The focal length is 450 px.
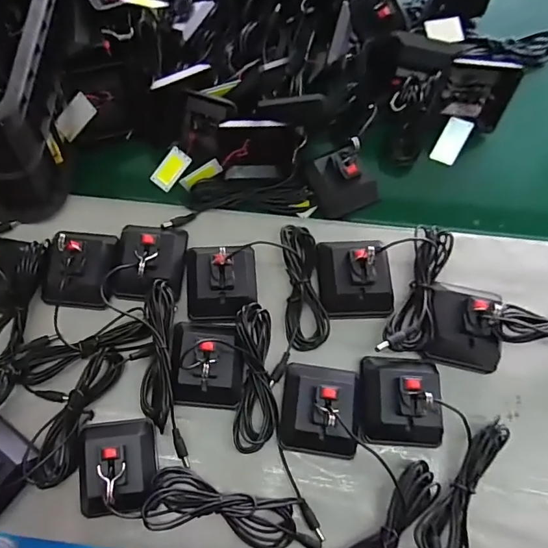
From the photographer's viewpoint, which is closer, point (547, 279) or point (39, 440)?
point (39, 440)

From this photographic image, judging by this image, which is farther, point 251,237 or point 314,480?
point 251,237

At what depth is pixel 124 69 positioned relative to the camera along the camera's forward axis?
50.8 cm

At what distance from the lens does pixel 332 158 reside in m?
0.509

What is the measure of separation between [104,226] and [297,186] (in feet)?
0.681

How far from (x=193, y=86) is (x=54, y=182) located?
179 millimetres

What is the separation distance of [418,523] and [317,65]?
0.495 metres

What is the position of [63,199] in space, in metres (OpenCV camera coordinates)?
(-0.229, -0.077, 0.471)

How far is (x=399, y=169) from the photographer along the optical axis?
56.7 centimetres

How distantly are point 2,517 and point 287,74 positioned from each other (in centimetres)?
54.6

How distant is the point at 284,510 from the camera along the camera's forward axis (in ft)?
1.193

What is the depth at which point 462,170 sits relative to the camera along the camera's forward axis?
23.41 inches

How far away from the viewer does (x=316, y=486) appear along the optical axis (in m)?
0.390

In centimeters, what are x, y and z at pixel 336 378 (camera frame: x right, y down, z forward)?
(5.1, 9.7, 41.0)

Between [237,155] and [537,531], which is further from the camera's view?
[237,155]

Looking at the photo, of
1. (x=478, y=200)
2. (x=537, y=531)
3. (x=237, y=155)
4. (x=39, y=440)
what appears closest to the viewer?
(x=39, y=440)

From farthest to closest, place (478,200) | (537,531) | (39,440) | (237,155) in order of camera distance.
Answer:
1. (478,200)
2. (237,155)
3. (537,531)
4. (39,440)

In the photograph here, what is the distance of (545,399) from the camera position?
454mm

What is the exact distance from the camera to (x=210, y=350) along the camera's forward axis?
0.386 metres

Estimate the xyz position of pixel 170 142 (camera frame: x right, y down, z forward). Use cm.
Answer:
(-12.3, -14.3, 52.6)

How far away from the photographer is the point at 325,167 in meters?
0.509

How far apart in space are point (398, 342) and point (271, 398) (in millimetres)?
123

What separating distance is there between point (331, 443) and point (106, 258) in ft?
0.902
